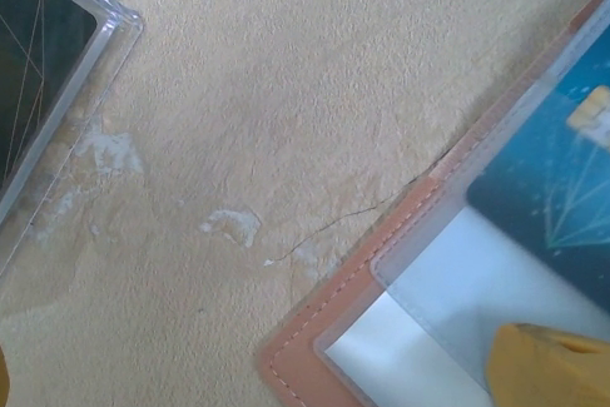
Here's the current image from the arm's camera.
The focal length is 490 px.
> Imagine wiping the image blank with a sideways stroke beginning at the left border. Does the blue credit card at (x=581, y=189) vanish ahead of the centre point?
no
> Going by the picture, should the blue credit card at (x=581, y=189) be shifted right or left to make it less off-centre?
left
